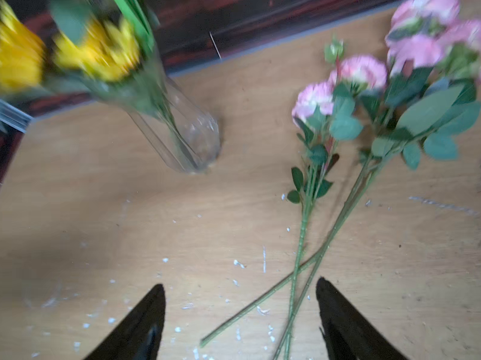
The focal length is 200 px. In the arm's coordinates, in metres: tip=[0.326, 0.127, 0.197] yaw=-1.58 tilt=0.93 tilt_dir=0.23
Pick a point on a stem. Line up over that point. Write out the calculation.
Stem: pixel (366, 176)
Where the gripper would land: (281, 284)
Offset right in the picture ~ 0.125 m
Offset up in the picture ~ 0.126 m
Picture right, in the arm's axes = (cos(yaw), sin(yaw)) = (cos(-1.58), sin(-1.58)) = (-0.009, -1.000)
Picture up, in the arm's axes = (-sin(yaw), cos(yaw)) = (1.000, -0.009)
Move = offset right * picture right + offset up * picture up = 0.125 * (-0.009, -1.000) + 0.126 * (1.000, -0.009) = (0.125, -0.126) m
Target = tip + move = (0.326, 0.127) + (0.125, -0.126) = (0.451, 0.001) m
Length of the move = sqrt(0.125**2 + (-0.126)**2) = 0.177 m
Lined up already (within 0.02 m)? 0.177 >= 0.02, so no
